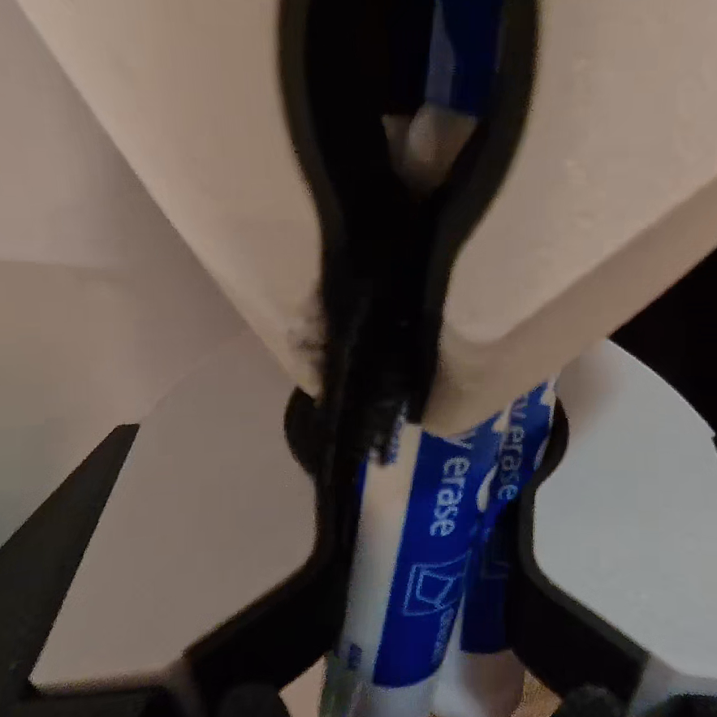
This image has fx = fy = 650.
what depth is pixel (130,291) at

Pixel (130,291) sits about 0.164 m away.

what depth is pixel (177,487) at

Pixel (177,487) sits about 0.087 m away.

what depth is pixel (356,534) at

Pixel (356,534) sits about 0.084 m away.

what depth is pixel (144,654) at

Pixel (144,654) sits about 0.067 m away.

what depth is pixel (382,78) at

Pixel (382,78) sits about 0.062 m away.

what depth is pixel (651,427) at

Pixel (651,427) sits about 0.089 m away.

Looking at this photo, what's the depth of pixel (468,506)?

Approximately 0.075 m.

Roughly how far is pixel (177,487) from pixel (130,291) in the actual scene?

roughly 0.089 m

